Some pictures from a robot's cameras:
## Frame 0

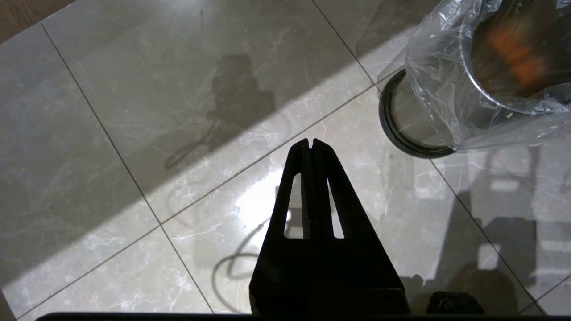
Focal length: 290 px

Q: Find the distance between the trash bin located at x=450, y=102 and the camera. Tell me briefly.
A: The camera is 427 mm from the trash bin located at x=450, y=102.
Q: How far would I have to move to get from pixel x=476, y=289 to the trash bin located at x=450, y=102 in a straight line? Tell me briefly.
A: Straight line: 473 mm.
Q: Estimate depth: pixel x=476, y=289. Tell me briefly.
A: Its depth is about 649 mm.
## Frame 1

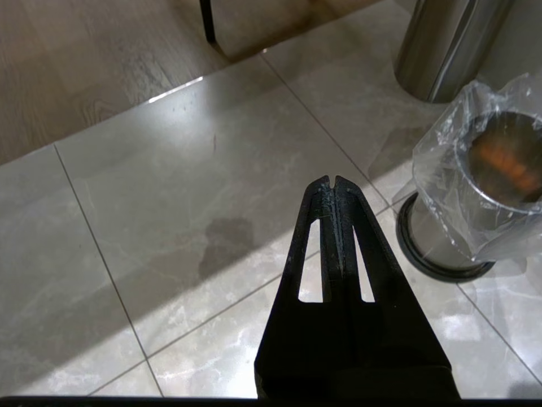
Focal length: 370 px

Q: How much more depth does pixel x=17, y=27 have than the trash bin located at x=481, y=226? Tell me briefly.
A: Just about 729 mm.
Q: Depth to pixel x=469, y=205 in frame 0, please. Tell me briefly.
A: Around 673 mm.
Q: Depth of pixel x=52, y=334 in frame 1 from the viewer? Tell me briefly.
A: 761 mm, roughly.
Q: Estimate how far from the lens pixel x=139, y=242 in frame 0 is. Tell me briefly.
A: About 665 mm from the camera.
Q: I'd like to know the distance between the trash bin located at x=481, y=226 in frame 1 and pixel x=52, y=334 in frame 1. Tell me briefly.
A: About 820 mm.
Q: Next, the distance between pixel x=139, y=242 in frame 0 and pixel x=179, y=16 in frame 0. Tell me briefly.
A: Roughly 575 mm in a straight line.
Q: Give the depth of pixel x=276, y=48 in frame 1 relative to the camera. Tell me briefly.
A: About 1142 mm.
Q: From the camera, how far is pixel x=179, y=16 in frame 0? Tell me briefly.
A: It's roughly 744 mm from the lens.
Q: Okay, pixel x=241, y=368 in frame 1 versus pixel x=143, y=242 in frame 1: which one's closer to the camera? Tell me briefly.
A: I'd say pixel x=241, y=368 in frame 1.
